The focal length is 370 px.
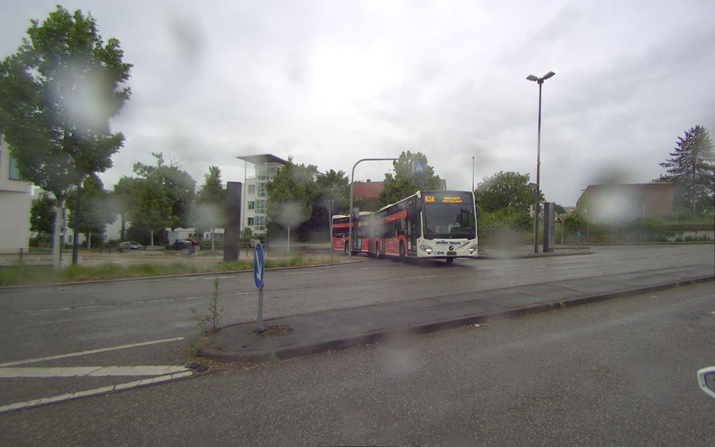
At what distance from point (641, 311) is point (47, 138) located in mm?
15232

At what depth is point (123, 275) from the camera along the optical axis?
10698 millimetres

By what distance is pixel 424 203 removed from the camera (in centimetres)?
1508

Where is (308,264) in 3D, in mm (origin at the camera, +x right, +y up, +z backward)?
(-2110, -1522, -15073)

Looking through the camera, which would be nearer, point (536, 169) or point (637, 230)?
point (536, 169)

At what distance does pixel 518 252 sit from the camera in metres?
19.3

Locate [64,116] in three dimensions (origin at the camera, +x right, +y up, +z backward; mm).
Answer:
(-8790, 3128, -10891)

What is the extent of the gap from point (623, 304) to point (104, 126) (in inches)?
581

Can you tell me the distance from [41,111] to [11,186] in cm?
3846

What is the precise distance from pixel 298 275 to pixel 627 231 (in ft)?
138

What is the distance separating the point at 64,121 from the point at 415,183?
121 feet

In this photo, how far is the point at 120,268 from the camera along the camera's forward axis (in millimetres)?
11024

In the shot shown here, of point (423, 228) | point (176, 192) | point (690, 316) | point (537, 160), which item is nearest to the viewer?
point (690, 316)

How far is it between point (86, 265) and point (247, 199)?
65.6 metres

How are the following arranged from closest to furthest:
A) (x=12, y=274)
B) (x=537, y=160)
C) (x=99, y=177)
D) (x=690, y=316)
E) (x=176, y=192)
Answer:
(x=690, y=316) → (x=12, y=274) → (x=537, y=160) → (x=176, y=192) → (x=99, y=177)

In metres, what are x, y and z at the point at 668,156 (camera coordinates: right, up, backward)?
(56.23, 12.21, -66.83)

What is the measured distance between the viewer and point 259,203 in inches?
2922

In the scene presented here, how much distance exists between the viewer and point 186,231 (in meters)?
79.5

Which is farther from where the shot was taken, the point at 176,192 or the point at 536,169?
the point at 176,192

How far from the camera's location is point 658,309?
668 cm

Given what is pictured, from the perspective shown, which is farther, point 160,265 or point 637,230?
point 637,230

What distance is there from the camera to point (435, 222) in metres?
15.1

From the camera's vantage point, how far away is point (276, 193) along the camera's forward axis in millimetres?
29075
